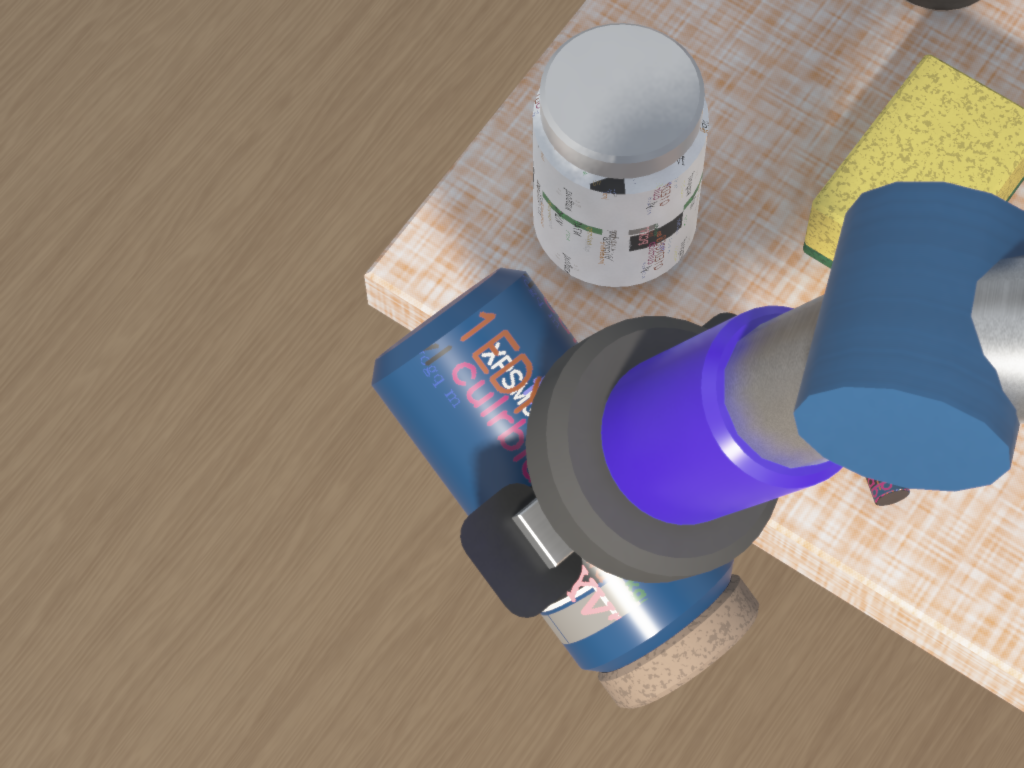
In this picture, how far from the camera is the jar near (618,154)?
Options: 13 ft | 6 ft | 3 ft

3 ft

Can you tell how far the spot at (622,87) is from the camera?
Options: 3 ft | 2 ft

3 ft

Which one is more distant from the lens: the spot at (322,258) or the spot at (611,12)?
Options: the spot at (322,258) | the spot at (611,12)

the spot at (322,258)

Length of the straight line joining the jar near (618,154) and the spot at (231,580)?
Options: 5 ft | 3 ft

3 ft

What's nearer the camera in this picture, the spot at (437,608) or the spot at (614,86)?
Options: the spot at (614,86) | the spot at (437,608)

the spot at (614,86)

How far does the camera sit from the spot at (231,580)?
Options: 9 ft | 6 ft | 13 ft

6 ft

